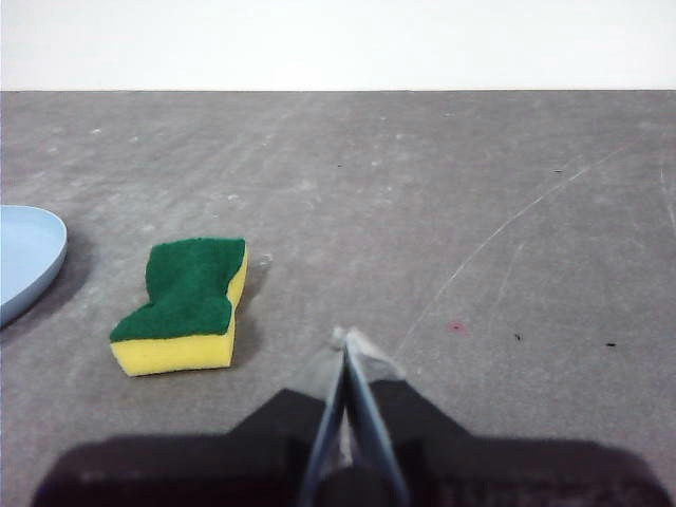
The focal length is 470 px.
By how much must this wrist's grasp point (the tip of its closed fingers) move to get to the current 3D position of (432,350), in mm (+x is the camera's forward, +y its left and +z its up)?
(158, -53, -34)

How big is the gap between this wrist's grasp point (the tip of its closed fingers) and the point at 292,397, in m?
0.043

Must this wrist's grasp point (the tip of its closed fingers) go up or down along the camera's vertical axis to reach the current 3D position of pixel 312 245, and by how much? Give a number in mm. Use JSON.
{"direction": "up", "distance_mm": 31}

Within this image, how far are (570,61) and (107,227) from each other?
0.645 meters

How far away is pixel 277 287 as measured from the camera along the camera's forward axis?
1.156 ft

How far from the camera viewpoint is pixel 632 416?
246 mm

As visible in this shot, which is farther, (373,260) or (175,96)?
(175,96)

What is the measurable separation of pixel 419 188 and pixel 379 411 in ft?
1.308

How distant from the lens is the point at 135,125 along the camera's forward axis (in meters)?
0.680

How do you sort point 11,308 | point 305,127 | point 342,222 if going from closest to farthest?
point 11,308
point 342,222
point 305,127

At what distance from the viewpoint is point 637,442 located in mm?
234

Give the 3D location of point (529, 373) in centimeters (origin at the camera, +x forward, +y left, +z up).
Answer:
(27.3, -10.4, -6.9)

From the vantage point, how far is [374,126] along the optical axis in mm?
626

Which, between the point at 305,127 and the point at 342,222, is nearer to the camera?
the point at 342,222

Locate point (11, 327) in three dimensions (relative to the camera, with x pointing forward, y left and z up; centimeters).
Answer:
(33.0, 23.2, -5.2)

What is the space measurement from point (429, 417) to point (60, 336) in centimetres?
31.4

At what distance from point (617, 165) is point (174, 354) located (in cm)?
45.4

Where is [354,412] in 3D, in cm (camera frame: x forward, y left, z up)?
(10.9, -0.2, -3.7)

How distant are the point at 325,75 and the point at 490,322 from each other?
1.893 feet

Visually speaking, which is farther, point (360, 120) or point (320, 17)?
point (320, 17)

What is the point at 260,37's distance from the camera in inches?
29.57

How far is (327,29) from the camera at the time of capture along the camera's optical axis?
0.725 meters

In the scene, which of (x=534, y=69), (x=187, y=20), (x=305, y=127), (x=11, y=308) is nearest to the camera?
(x=11, y=308)

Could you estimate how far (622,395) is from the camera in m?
0.257

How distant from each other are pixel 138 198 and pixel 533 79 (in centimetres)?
57.3

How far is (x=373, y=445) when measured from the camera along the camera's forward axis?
0.294 feet

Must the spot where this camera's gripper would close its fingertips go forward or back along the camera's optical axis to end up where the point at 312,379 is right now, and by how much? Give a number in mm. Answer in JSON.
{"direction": "back", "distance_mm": 34}
